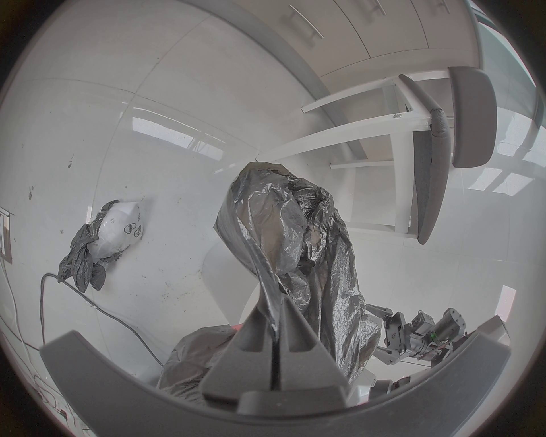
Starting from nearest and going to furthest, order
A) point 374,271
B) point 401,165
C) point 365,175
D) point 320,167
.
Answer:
point 401,165
point 320,167
point 374,271
point 365,175

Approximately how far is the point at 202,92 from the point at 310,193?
40.2 centimetres

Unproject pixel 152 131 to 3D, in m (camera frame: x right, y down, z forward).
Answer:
(-0.258, -0.187, 0.230)

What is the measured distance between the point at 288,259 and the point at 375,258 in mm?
1052

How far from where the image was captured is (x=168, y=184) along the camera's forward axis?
0.898 ft

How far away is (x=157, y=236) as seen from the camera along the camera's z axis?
266 mm

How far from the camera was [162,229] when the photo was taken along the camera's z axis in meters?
0.273

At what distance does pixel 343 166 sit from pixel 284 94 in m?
0.450

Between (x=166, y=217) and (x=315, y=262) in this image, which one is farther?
(x=166, y=217)

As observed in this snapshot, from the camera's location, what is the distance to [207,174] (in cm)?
33.2

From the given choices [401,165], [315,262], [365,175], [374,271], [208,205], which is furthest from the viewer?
[365,175]

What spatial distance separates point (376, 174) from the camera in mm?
933

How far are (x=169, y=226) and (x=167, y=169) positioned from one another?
0.126 meters

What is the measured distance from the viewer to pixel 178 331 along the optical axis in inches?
11.56

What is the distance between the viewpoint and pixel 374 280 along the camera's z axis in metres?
0.817

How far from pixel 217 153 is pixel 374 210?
1047 millimetres

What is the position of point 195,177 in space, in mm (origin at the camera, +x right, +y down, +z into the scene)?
(-180, -96, 313)

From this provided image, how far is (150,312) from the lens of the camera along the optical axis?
24.9 centimetres

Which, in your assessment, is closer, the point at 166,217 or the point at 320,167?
the point at 166,217

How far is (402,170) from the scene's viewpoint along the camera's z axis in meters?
0.215

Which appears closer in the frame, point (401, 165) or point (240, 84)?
point (401, 165)

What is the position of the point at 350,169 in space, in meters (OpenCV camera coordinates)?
(0.564, -0.358, 0.965)

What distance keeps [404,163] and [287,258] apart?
287 millimetres
